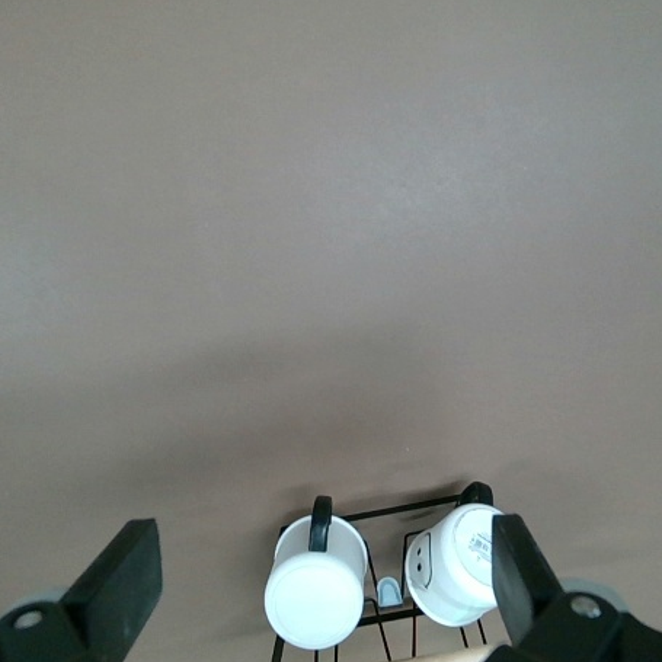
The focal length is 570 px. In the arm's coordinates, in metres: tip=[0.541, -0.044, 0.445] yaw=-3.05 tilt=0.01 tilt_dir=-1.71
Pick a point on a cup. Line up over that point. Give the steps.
Cup: at (313, 594)
Where the gripper would land: (349, 332)
Error right in the picture ≈ -0.032 m
Error up in the picture ≈ -0.202 m
Picture right, in the arm's axes = (cos(yaw), sin(yaw)) = (cos(-3.05), sin(-3.05)) = (-0.996, -0.091)
Picture up, in the arm's axes = (-sin(yaw), cos(yaw)) = (0.091, -0.996)
Move = error right * picture right + error up * picture up = -0.032 * (-0.996, -0.091) + (-0.202) * (0.091, -0.996) = (0.013, 0.204) m
New position = tip + move = (0.541, -0.044) + (0.013, 0.204) = (0.554, 0.160) m
Distance to move = sqrt(0.013^2 + 0.204^2) = 0.204 m
Lined up already (within 0.02 m)? 0.204 >= 0.02, so no
